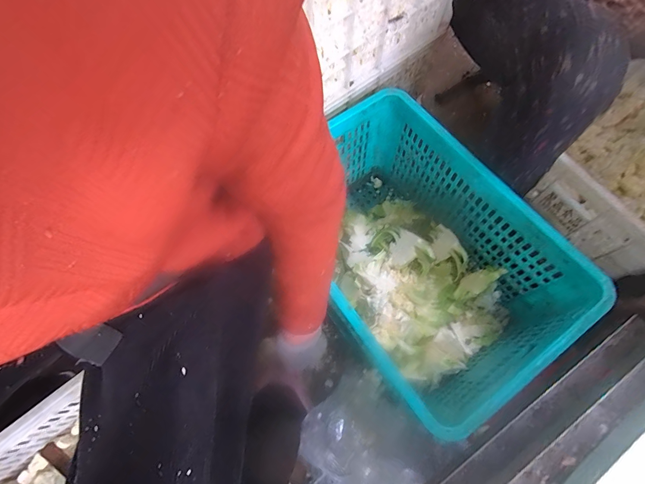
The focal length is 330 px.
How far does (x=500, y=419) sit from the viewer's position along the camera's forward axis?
493 millimetres

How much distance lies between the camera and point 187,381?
26.9 centimetres

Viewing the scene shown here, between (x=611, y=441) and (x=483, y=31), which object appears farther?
(x=483, y=31)

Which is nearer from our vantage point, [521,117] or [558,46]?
[558,46]

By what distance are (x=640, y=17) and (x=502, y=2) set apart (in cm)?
18.7

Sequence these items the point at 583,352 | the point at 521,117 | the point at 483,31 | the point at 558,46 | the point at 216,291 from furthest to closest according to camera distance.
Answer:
1. the point at 483,31
2. the point at 583,352
3. the point at 521,117
4. the point at 558,46
5. the point at 216,291

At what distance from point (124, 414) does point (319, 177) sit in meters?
0.248

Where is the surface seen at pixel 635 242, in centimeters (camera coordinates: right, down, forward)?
(53.1, 0.1, 55.5)

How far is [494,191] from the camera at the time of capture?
566 mm

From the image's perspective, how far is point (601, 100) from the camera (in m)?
0.424

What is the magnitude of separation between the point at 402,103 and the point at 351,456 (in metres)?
0.636

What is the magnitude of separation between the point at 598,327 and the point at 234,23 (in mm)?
663

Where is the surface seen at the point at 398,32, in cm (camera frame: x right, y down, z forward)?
(14.8, -40.7, 63.7)

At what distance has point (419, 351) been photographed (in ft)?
2.134

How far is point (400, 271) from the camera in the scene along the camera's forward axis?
28.61 inches

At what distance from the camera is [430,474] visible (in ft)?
1.568

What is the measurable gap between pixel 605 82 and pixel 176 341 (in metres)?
0.566

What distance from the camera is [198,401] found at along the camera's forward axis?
0.267m

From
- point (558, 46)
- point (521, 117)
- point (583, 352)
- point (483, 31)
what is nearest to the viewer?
point (558, 46)

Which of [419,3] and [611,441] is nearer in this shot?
[611,441]

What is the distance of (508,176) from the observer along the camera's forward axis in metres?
0.557

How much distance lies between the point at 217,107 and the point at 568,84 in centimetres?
49.1

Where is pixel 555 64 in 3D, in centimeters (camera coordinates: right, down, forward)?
(29.7, -22.7, 41.7)
